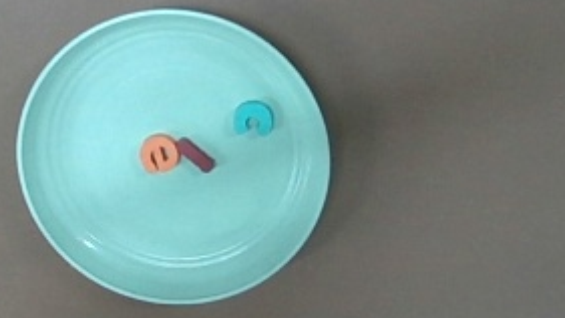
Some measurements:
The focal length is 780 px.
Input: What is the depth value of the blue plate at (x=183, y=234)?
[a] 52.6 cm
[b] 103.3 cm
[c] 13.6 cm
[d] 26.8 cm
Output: [a] 52.6 cm
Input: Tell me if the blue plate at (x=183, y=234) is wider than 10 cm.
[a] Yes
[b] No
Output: [a] Yes
